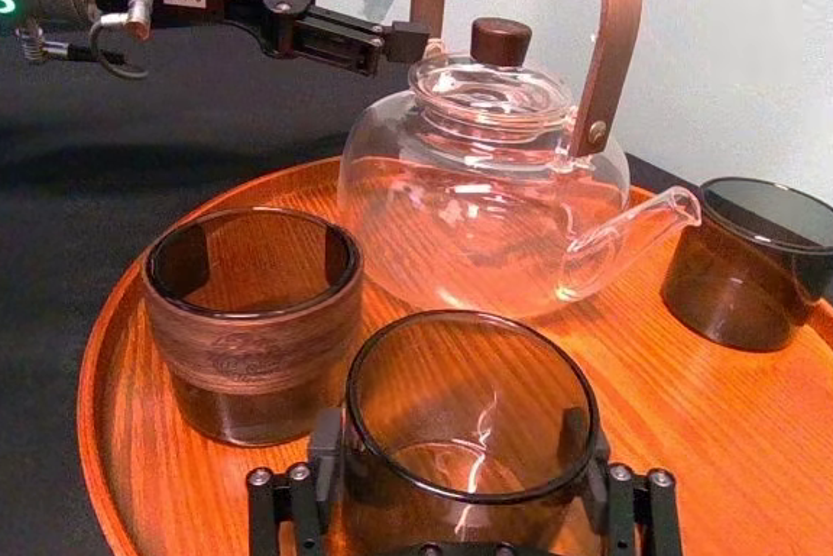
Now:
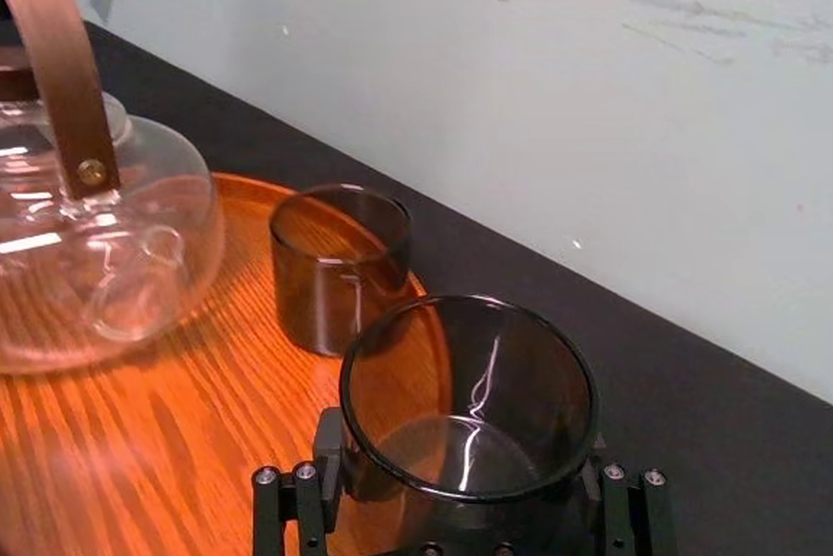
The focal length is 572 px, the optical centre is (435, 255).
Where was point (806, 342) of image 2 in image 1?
out of view
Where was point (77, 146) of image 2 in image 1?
[597, 107]
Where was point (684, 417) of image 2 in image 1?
out of view
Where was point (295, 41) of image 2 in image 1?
hidden
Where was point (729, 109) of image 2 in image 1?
out of view
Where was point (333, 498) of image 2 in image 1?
on the gripper
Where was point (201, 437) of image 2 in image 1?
[642, 406]
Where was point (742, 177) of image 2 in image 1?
out of view
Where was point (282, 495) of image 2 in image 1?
on the gripper
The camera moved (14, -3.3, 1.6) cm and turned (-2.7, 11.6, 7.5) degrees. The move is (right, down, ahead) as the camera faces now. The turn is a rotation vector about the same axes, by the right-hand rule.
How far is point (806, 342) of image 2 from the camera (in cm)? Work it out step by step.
In image 1: out of view, so can't triangulate
Estimated depth ≈ 30.5 cm
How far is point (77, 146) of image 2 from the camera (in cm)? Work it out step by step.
In image 1: (597, 107)
Lens distortion: small
Without the rotation = (597, 107) rotated by (2.7, -11.6, -7.5) degrees = (457, 71)
Parallax in x = 457 - 77 = 380 px
Pixels from centre = 457 - 435 = 22 px
Depth = (focal length × move right - pixels from centre × move ahead) / parallax = (572 × 14 - 22 × 1.6) / 380 = (8008 - 35.2) / 380 = 7972.8 / 380 = 21.0 cm
